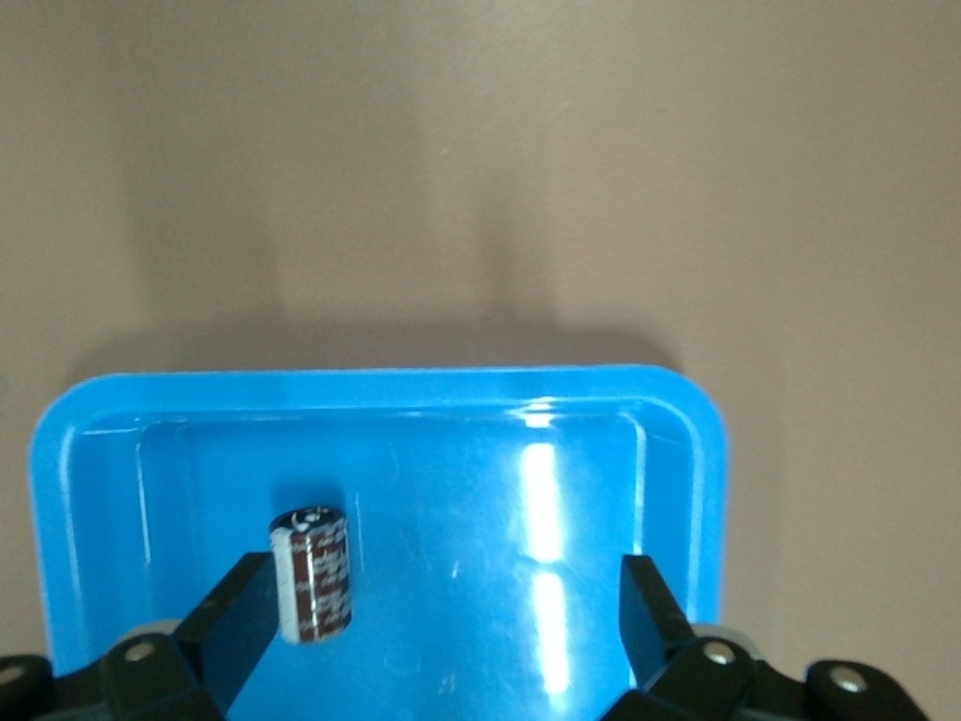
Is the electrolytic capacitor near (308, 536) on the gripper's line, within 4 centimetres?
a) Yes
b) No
b)
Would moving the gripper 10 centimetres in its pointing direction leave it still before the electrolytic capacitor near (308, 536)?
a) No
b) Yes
a)
